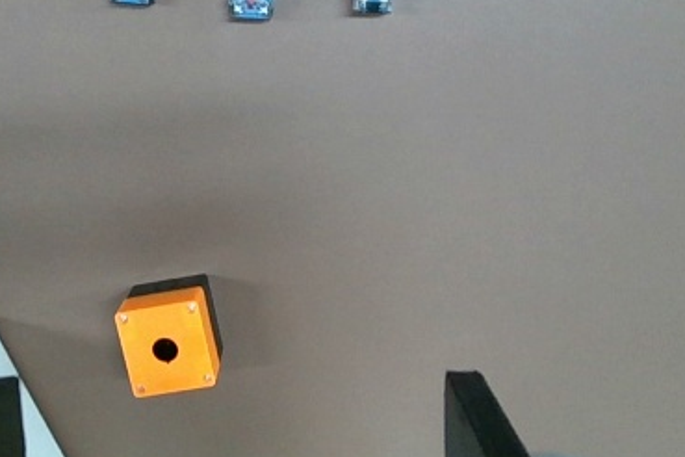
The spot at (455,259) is 0.0 cm above the table.
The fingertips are 47.2 cm off the table.
